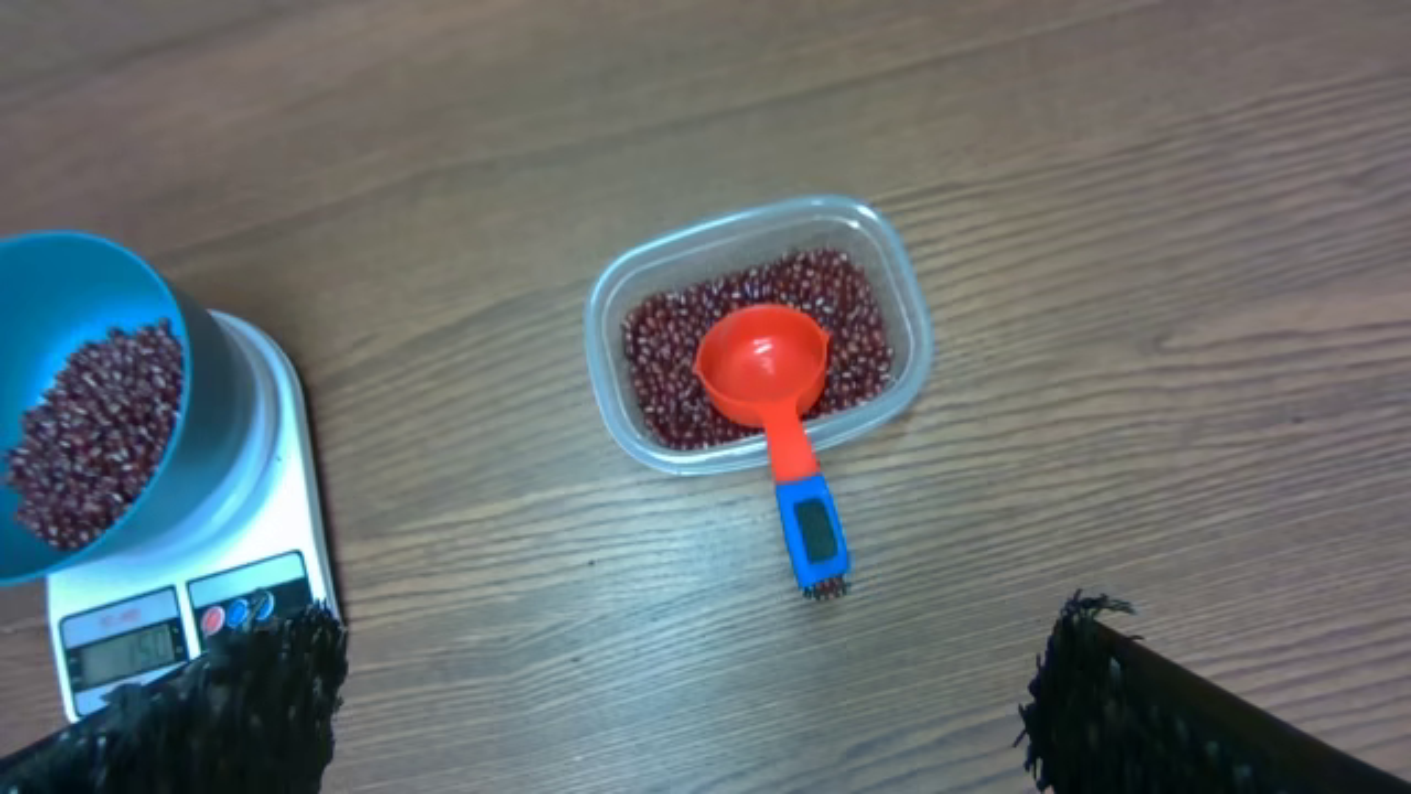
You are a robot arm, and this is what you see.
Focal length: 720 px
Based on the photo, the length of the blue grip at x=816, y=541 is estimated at 0.04m.
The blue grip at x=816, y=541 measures 0.02m across.
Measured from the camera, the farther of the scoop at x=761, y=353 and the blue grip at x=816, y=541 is the scoop.
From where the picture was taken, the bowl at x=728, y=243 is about 0.36m away.
